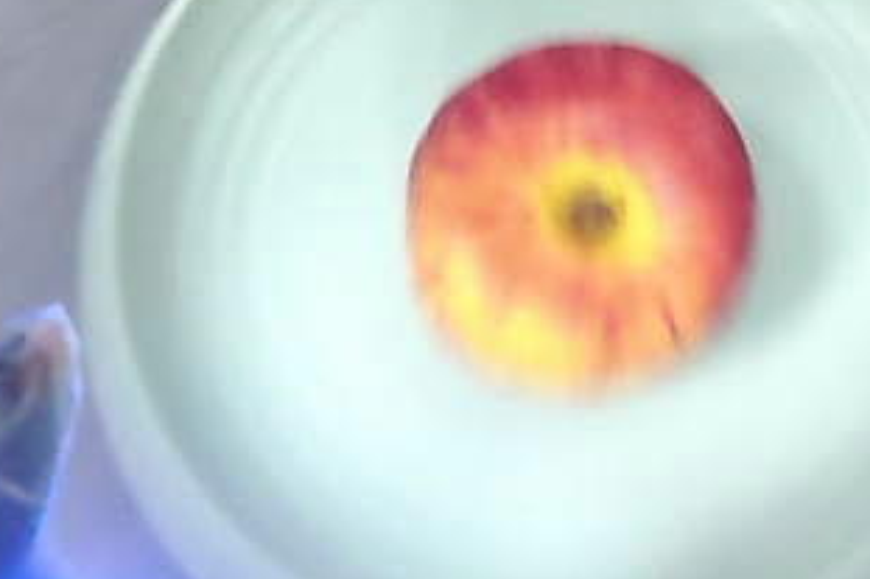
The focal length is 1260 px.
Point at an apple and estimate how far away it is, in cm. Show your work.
Pixel: (580, 180)
Endpoints: (581, 43), (581, 390)
Apparent size = 390 - 43 = 347 px
Actual size ≈ 6.4 cm
Distance = focal length × actual size / apparent size = 1260 × 6.4 / 347 = 23.2 cm
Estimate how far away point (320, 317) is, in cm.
28.8
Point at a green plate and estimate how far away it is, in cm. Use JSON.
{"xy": [429, 535], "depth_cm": 26.9}
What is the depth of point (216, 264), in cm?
29.4
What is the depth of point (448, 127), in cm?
23.1
